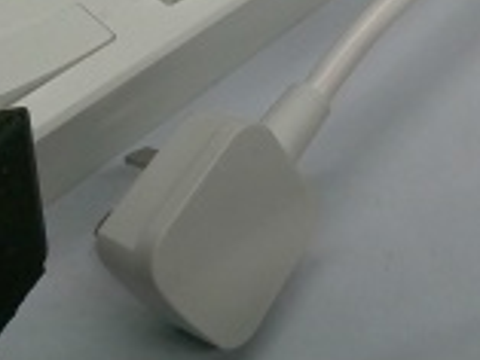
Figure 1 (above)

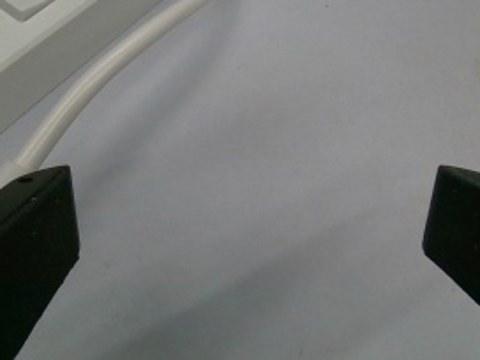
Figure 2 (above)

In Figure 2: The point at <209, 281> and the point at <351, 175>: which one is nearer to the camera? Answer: point at <209, 281>
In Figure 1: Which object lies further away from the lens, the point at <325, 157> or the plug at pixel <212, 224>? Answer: point at <325, 157>
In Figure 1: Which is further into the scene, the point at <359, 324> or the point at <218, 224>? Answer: point at <359, 324>
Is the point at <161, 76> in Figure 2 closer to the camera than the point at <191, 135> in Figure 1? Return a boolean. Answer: False
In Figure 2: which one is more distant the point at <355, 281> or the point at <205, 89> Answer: point at <205, 89>
